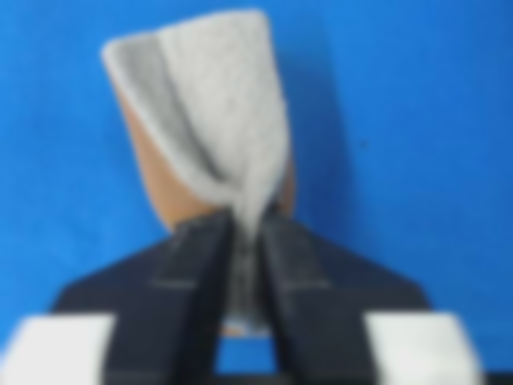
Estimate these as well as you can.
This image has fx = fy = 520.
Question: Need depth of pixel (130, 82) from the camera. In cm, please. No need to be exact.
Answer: 16 centimeters

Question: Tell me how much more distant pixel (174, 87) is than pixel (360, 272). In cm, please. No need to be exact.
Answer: 8 centimeters

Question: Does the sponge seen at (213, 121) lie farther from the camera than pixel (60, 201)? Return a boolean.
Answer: false

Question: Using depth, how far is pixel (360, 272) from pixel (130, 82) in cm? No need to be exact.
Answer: 10 centimeters

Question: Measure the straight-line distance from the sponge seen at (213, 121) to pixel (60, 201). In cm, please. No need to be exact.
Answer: 7 centimeters

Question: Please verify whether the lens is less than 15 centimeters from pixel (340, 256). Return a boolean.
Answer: true

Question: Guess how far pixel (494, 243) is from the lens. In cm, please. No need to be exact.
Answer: 19 centimeters

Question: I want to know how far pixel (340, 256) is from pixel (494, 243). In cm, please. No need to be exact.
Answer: 12 centimeters

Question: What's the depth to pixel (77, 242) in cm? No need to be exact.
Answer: 19 centimeters

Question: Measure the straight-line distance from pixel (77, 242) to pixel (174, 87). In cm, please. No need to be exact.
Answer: 7 centimeters

